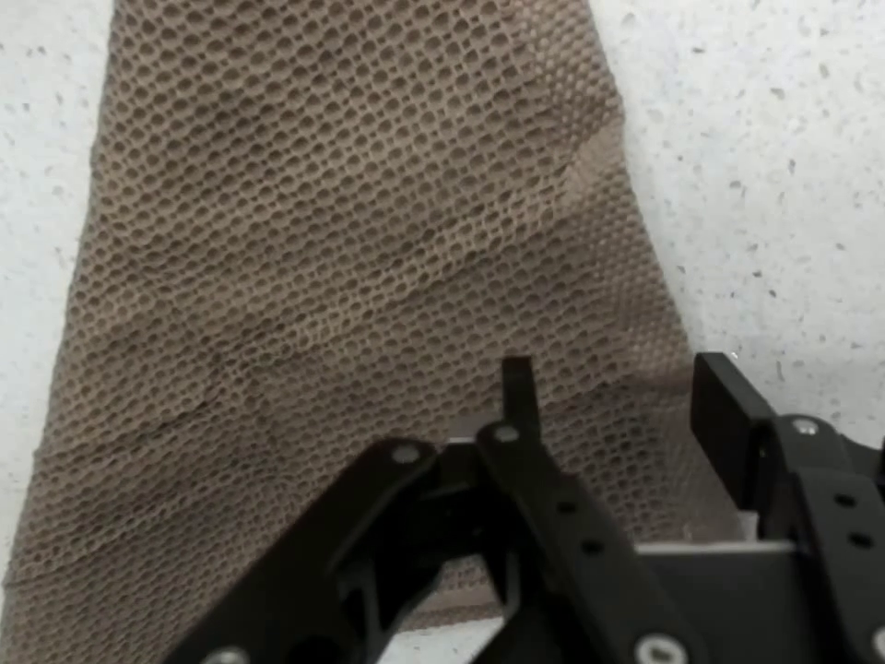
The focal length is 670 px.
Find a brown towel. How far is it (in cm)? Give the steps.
Location: (365, 227)
Endpoints: (64, 332), (682, 332)
Apparent size = 682 - 64 = 618 px
Physical size: about 19.2 cm
Depth = focal length * physical size / apparent size = 670 * 19.2 / 618 = 20.8 cm
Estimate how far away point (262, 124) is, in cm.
18.9
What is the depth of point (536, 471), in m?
0.107
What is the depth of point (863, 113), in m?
0.167
